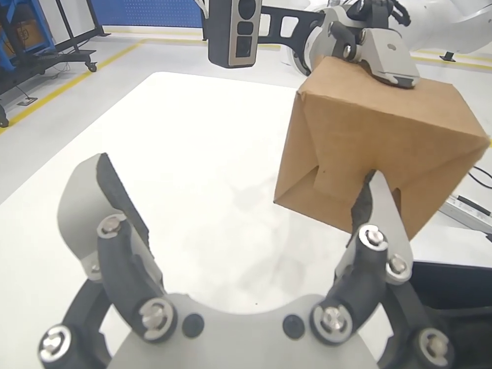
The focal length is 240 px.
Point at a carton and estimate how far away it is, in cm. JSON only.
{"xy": [379, 128], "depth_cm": 10.5}
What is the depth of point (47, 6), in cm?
231.2
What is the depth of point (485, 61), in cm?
267.3
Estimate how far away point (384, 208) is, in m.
0.095
